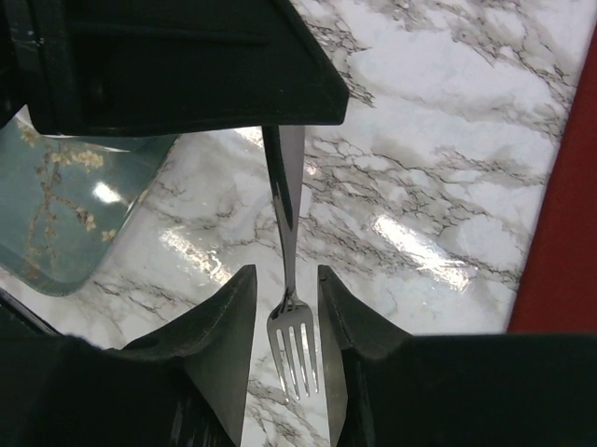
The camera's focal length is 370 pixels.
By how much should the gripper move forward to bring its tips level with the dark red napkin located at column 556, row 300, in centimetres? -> 8.6 centimeters.
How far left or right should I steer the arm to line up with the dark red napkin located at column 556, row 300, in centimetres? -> Right 25.1 centimeters.
